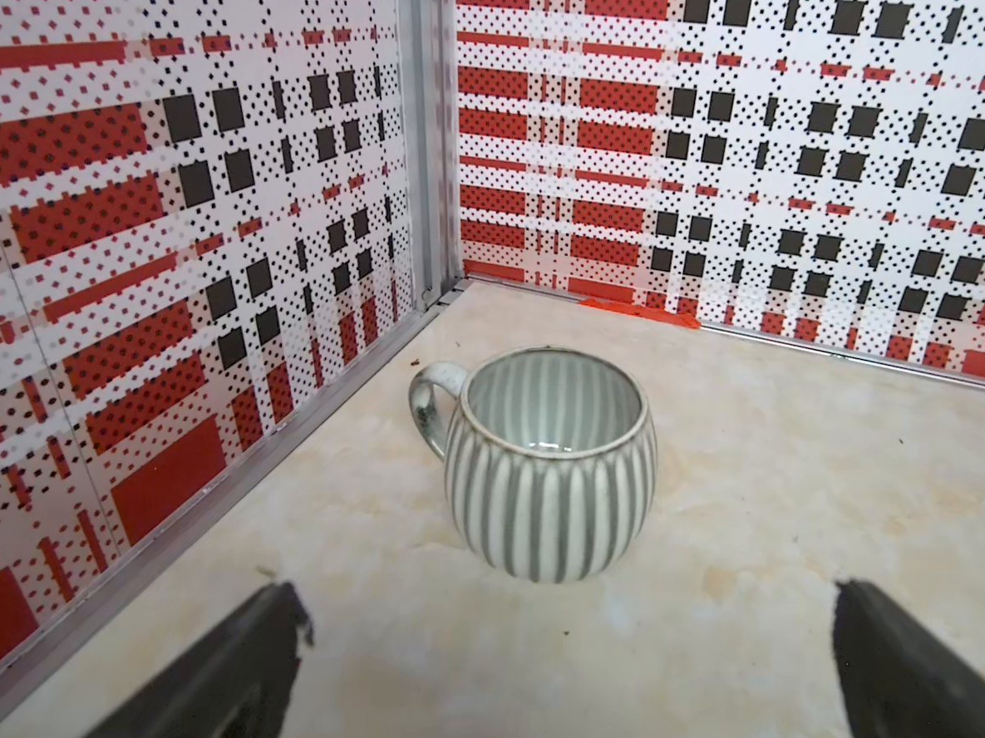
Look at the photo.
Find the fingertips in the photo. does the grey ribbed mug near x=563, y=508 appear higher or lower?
Higher.

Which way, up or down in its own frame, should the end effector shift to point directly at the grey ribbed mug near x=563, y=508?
Down.

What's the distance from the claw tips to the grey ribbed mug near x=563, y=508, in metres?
0.138 m.

